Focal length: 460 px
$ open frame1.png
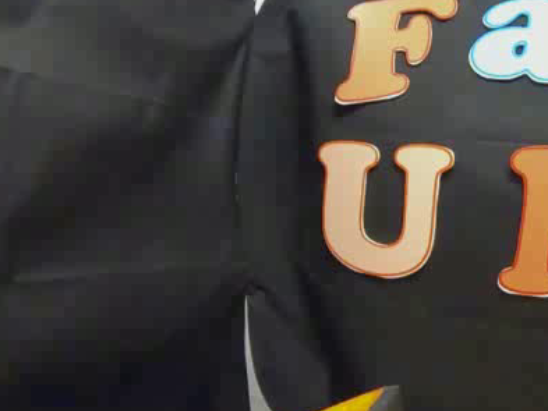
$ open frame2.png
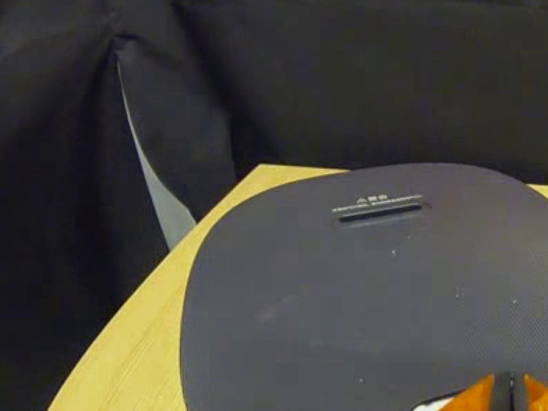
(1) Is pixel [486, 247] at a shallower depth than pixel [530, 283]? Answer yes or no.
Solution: no
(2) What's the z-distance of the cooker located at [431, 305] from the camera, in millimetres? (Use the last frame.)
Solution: 194 mm
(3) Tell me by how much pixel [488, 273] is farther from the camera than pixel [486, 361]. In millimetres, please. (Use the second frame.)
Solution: 40 mm
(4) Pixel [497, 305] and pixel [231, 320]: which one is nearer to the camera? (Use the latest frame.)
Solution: pixel [497, 305]
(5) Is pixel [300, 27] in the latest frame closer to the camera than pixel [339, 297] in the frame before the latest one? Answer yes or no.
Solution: yes
